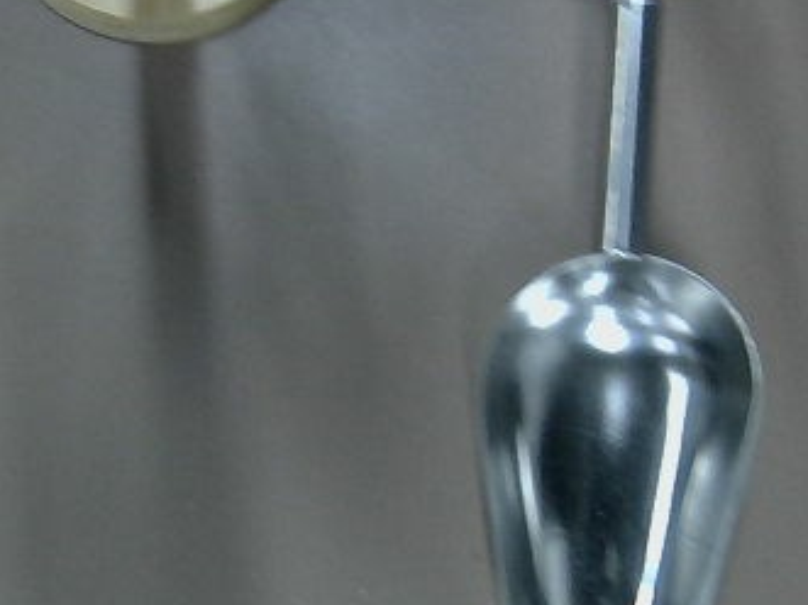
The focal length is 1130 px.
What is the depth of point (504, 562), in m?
0.42
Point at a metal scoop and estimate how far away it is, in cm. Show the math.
Pixel: (621, 381)
Edges: (503, 317), (749, 335)
Size in the image = sqrt((749 - 503)^2 + (335 - 317)^2) = 247 px
Real size ≈ 8.6 cm
Distance from the camera = focal length * real size / size in the image = 1130 * 8.6 / 247 = 39.3 cm
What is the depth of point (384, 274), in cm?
45.4
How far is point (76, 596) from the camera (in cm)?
44.6
